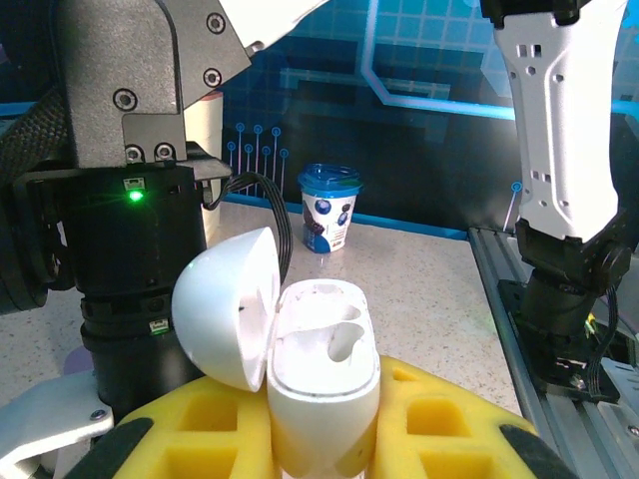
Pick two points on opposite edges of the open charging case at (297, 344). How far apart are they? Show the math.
Physical size ≈ 4.1 cm
Endpoints: (197, 258), (376, 412)
Size in the image = √((376 - 197)² + (412 - 258)²) = 236 px
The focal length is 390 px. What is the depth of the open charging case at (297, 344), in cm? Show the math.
Distance from the camera = focal length × physical size / size in the image = 390 × 4.1 / 236 = 6.8 cm
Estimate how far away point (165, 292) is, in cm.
15.8
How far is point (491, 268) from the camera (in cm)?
55.8
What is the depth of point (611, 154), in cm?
59.0
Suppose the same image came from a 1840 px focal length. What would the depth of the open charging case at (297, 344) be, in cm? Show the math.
Distance from the camera = focal length × physical size / size in the image = 1840 × 4.1 / 236 = 32.0 cm
